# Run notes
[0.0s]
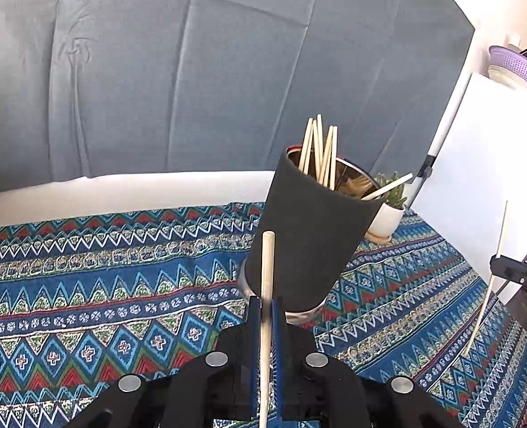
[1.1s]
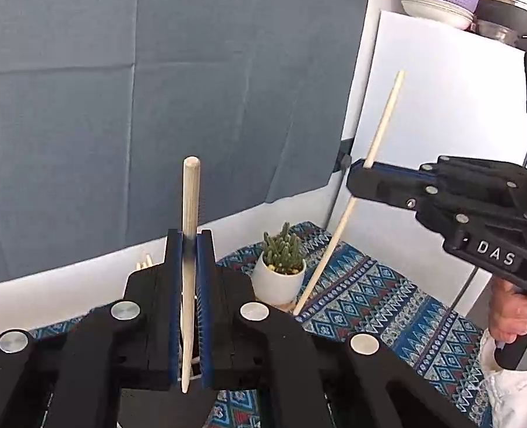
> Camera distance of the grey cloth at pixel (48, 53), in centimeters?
About 31.4cm
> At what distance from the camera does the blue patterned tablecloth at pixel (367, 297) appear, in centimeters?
About 61.7cm
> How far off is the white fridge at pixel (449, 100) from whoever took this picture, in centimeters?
About 74.3cm
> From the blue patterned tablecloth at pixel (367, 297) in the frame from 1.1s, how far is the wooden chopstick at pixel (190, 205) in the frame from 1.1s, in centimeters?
About 56.6cm
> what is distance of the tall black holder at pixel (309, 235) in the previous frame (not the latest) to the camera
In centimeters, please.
About 23.7cm
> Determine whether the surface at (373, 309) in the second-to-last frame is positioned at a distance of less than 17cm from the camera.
No
